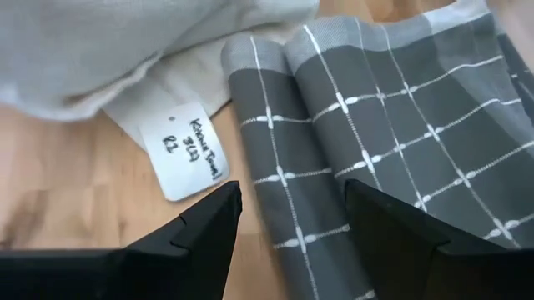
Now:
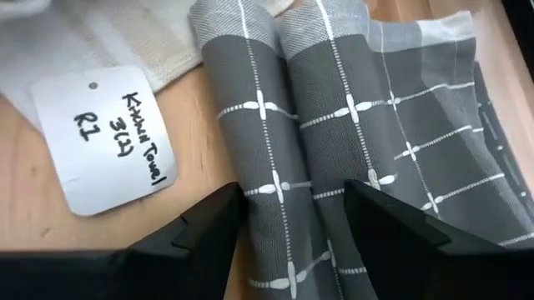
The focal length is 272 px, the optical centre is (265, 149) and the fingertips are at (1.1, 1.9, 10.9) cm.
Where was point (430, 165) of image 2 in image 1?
[456, 143]
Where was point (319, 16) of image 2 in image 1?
[307, 38]
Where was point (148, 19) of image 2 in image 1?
[202, 68]
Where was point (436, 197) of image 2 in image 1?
[467, 172]
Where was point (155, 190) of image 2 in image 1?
[216, 183]
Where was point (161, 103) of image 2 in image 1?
[215, 123]
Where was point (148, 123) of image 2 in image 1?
[207, 138]
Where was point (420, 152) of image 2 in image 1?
[444, 132]
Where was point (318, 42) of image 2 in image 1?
[309, 58]
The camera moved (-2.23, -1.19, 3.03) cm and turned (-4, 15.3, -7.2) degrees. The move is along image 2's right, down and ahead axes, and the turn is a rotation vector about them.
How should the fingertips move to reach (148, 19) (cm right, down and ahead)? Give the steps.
Match in image 1: (202, 68)
Lens distortion: small
Without the rotation = (202, 68) rotated by (4, -15.3, 7.2) degrees = (130, 24)
Disparity in x = 130 - 148 = -18 px
Pixels from centre = 130 - 265 = -135 px
Depth = (focal length * move right - pixels from centre * move ahead) / disparity = (272 * (-2.23) - (-135) * 3.03) / (-18) = (-606.56 - (-409.05)) / (-18) = -197.51 / (-18) = 11.0 cm
Right of the camera = (x - centre x) * depth / focal length = (148 - 265) * 11.0 / 272 = -4.7 cm
Down from the camera = (y - centre y) * depth / focal length = (19 - 149) * 11.0 / 272 = -5.3 cm
From the fingertips = (right, down, depth) - fingertips = (-4.7, -5.3, 11.0) - (1.1, 1.9, 10.9) = (-5.8, -7.2, 0.1) cm
Between the fingers? no
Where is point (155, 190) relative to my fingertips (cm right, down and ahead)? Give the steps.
Match in image 1: (216, 183)
Lens distortion: small
Without the rotation = (216, 183) rotated by (4, -15.3, 7.2) degrees = (133, 154)
Disparity in y = 154 - 190 = -36 px
Pixels from centre = 154 - 149 = 5 px
Depth = (focal length * move down - pixels from centre * move ahead) / disparity = (272 * (-1.19) - 5 * 3.03) / (-36) = (-323.68 - 15.15) / (-36) = -338.83 / (-36) = 9.4 cm
Right of the camera = (x - centre x) * depth / focal length = (155 - 265) * 9.4 / 272 = -3.8 cm
Down from the camera = (y - centre y) * depth / focal length = (190 - 149) * 9.4 / 272 = 1.4 cm
From the fingertips = (right, down, depth) - fingertips = (-3.8, 1.4, 9.4) - (1.1, 1.9, 10.9) = (-4.9, -0.5, -1.5) cm
Between the fingers? maybe
